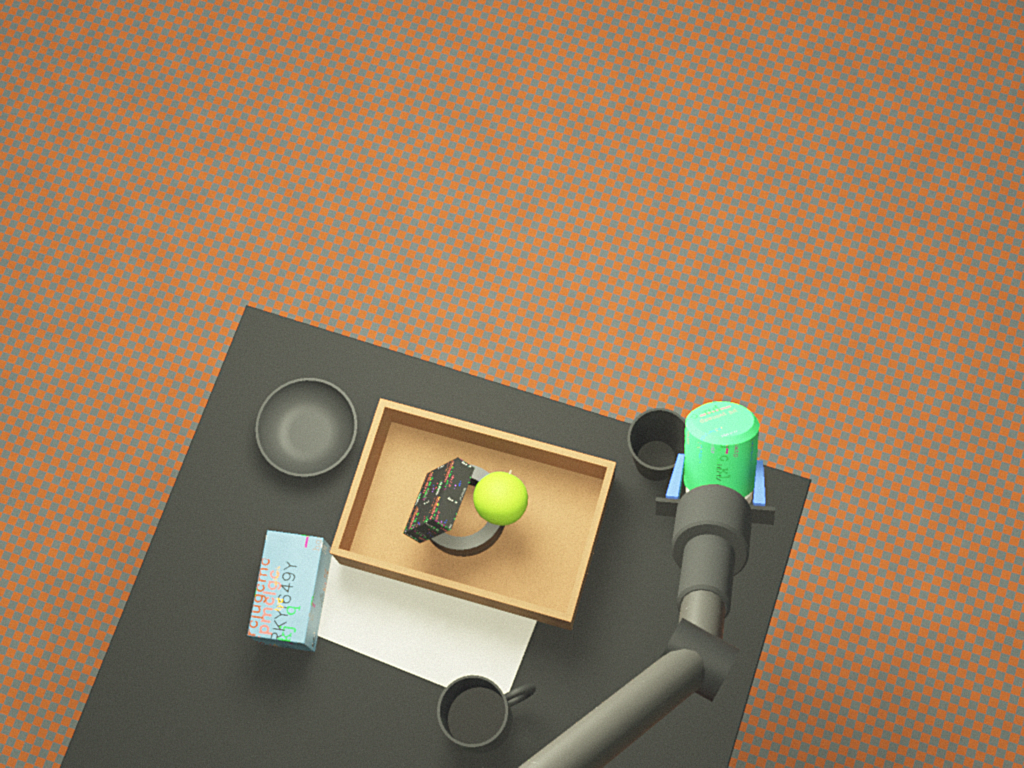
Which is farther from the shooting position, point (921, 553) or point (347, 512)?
point (921, 553)

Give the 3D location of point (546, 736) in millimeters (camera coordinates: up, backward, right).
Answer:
(-422, -1895, 41)

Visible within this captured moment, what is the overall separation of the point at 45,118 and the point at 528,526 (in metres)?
1.40

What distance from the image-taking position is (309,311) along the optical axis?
2717 mm

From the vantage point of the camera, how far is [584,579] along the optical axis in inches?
75.31

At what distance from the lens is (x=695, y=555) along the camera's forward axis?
1.48 metres

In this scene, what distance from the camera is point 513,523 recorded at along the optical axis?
196.9cm

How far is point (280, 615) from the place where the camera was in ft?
6.15

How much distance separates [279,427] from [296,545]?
0.610 feet

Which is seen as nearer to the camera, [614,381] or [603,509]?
[603,509]

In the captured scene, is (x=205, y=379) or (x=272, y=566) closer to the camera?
(x=272, y=566)

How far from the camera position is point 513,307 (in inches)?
106.36

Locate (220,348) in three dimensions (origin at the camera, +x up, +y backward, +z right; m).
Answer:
(0.061, -2.705, -0.499)

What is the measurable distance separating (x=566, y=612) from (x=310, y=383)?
1.459 feet

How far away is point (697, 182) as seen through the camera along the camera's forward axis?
275.3 cm

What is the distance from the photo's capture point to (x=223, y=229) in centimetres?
277.0

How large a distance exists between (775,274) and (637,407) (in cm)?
33.4
